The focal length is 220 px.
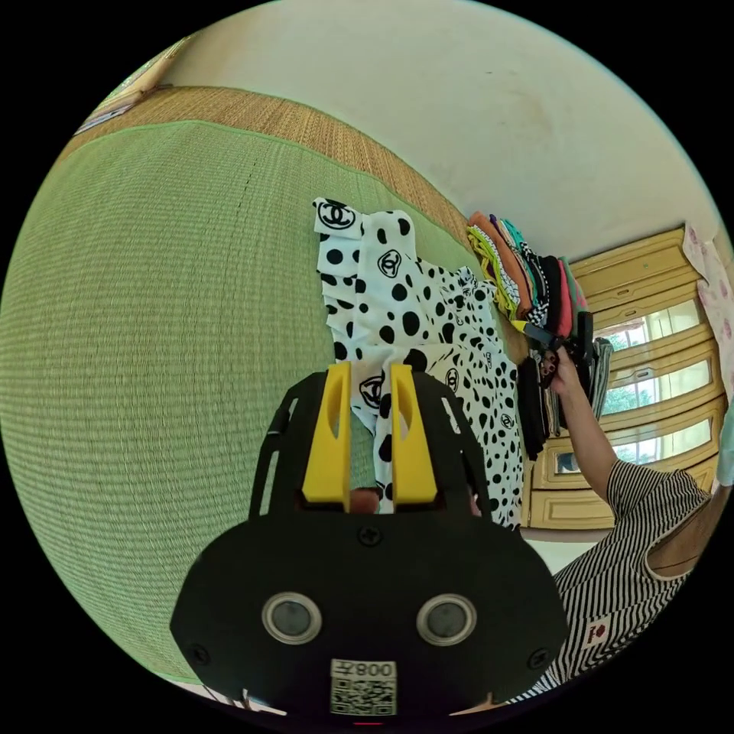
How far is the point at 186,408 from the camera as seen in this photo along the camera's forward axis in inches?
4.75

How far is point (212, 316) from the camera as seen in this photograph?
143mm

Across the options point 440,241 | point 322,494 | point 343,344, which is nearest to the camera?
point 322,494

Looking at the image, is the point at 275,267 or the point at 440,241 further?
the point at 440,241

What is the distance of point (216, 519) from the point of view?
0.375ft

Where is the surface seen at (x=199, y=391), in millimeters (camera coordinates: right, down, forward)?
(-125, 13, 129)

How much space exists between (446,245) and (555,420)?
89.9 centimetres

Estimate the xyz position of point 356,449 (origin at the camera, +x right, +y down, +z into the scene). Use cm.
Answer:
(-1.3, 7.5, 20.5)

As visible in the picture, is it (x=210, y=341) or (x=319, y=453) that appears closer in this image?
(x=319, y=453)

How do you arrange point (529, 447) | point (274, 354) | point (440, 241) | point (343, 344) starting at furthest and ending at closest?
1. point (529, 447)
2. point (440, 241)
3. point (343, 344)
4. point (274, 354)

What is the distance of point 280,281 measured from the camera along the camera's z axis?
0.185 meters

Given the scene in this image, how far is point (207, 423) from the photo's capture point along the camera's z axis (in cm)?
12.9

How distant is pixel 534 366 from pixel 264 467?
3.305 feet

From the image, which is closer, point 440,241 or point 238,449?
point 238,449

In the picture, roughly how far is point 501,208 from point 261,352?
1030 millimetres

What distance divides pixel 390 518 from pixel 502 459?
459mm

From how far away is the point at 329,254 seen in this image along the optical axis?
21.5 centimetres

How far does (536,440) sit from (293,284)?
80.2 centimetres

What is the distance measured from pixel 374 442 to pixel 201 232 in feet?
0.890

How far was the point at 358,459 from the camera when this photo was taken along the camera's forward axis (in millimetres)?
204

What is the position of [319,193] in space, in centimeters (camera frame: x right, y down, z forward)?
(-6.9, -25.4, 23.4)

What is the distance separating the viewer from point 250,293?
0.540 ft

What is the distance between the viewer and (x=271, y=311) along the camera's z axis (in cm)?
17.5
